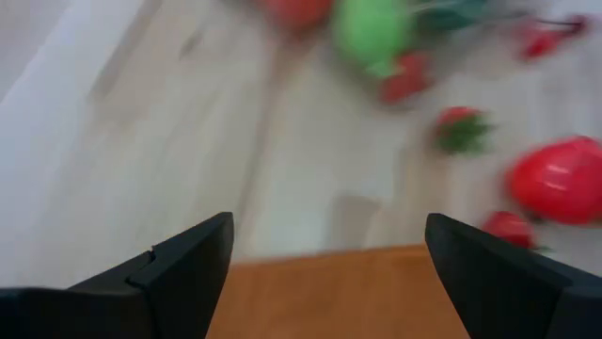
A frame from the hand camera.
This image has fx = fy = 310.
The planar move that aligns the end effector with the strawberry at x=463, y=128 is 10 centimeters to the right and 1 centimeter up.
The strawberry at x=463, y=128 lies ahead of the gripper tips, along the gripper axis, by 12 centimeters.
